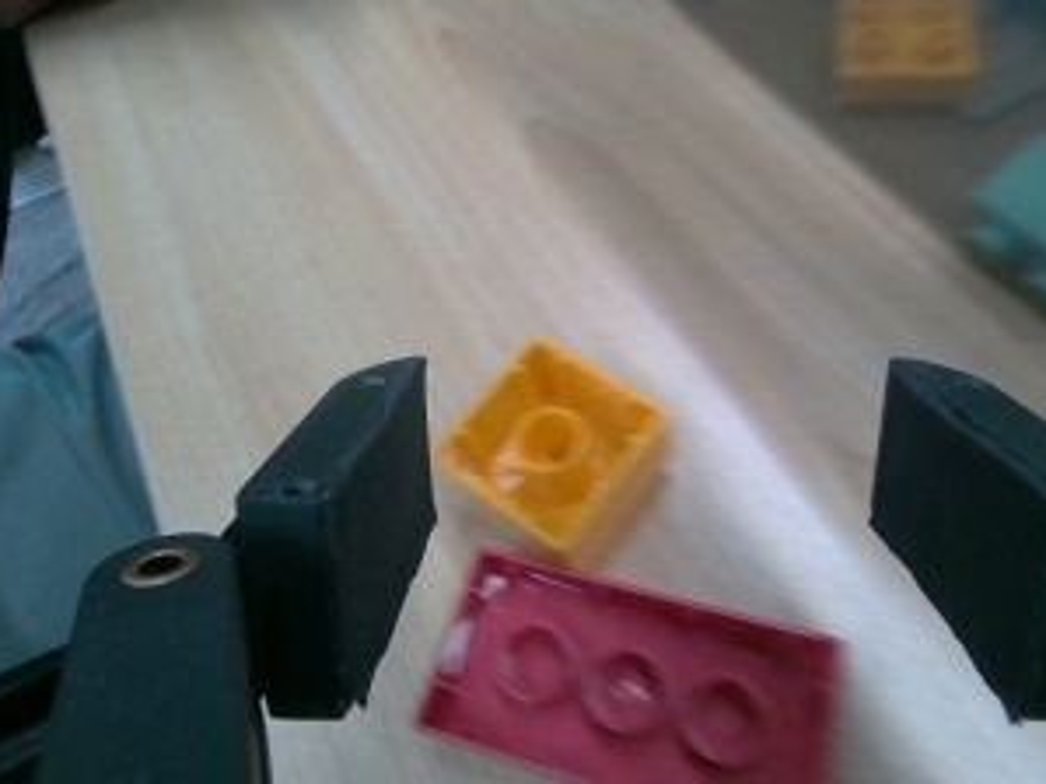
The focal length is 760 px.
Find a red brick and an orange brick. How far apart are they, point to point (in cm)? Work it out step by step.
Red brick: pixel (634, 687), depth: about 12.4 cm
Orange brick: pixel (554, 453), depth: about 14.1 cm
Gap in the image plane: about 3.9 cm
Depth gap = 14.1 - 12.4 = 1.7 cm
Distance = sqrt(gap in the image plane^2 + depth gap^2) = sqrt(3.9^2 + 1.7^2) = 4.3 cm
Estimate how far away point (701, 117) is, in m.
0.21
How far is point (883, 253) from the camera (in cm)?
17.5
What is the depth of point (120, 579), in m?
0.06
